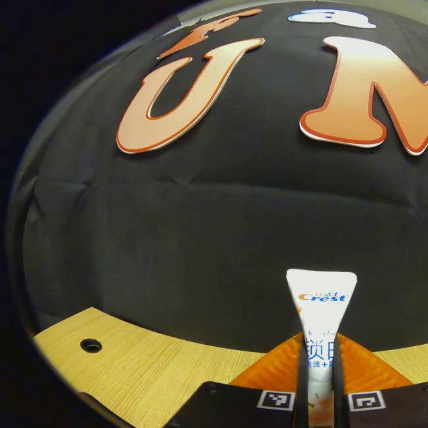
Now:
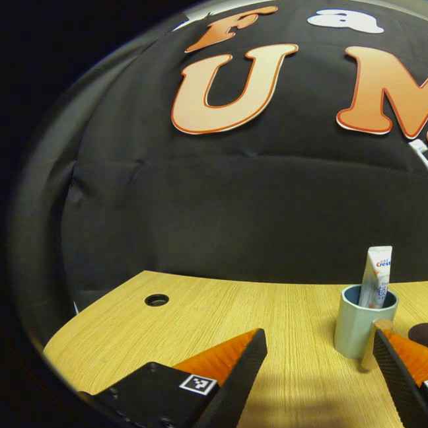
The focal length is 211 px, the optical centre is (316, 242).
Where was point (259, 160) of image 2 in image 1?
[191, 187]
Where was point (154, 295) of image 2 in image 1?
[89, 339]
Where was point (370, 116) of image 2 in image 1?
[352, 120]
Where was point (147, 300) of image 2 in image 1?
[83, 344]
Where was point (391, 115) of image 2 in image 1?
[384, 118]
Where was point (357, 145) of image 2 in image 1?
[333, 167]
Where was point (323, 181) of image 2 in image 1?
[278, 220]
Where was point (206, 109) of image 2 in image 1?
[146, 121]
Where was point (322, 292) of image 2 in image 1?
hidden
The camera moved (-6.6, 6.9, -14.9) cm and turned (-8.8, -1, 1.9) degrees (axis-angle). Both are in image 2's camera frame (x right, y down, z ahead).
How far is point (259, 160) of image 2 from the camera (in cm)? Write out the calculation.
Same point in image 1: (191, 187)
Lens distortion: too large to triangulate
Depth ~ 40.4 cm
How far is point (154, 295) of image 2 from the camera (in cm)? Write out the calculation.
Same point in image 1: (89, 339)
Lens distortion: too large to triangulate
Depth ~ 36.3 cm
